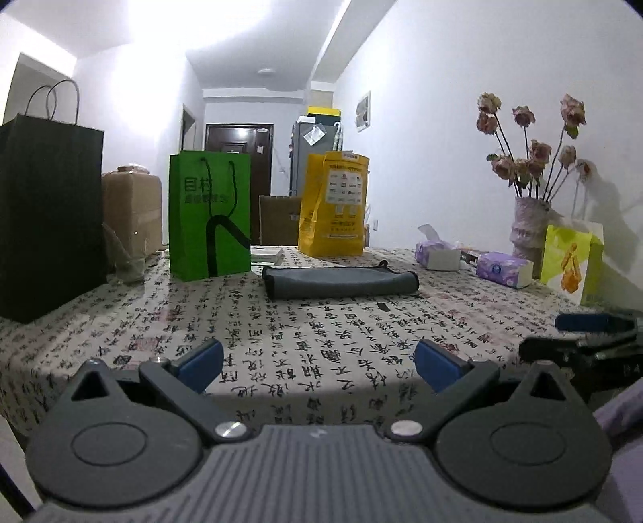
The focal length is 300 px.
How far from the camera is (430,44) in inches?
51.42

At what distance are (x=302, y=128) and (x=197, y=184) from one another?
3.03 meters

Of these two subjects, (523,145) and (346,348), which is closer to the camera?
(346,348)

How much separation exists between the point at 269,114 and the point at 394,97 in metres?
3.33

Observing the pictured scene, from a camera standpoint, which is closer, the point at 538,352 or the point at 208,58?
the point at 538,352

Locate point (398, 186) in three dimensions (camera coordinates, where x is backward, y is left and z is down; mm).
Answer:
(-1936, -531, -554)

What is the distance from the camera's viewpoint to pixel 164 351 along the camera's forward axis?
31.4cm

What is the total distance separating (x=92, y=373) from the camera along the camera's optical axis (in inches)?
2.75

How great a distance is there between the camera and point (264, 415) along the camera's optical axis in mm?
259

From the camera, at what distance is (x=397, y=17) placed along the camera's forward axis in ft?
5.30

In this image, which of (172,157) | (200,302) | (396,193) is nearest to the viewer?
(200,302)

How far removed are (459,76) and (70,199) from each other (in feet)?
5.19

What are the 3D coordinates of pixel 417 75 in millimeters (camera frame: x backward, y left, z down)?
(-1512, -610, -1199)

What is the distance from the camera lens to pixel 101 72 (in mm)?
2125

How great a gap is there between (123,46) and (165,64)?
0.71 metres

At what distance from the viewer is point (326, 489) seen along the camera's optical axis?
4.2cm

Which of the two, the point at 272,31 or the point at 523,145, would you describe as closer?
the point at 523,145

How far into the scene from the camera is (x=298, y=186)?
3.41 meters

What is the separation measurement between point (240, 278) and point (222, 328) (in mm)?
254

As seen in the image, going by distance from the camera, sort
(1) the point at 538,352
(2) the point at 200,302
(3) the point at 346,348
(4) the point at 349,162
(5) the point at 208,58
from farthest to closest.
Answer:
(5) the point at 208,58 → (4) the point at 349,162 → (2) the point at 200,302 → (3) the point at 346,348 → (1) the point at 538,352

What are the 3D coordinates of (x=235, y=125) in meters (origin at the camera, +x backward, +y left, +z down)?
(-4.510, 1.410, -2.403)

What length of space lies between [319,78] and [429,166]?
2.92 metres

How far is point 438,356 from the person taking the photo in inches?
4.62
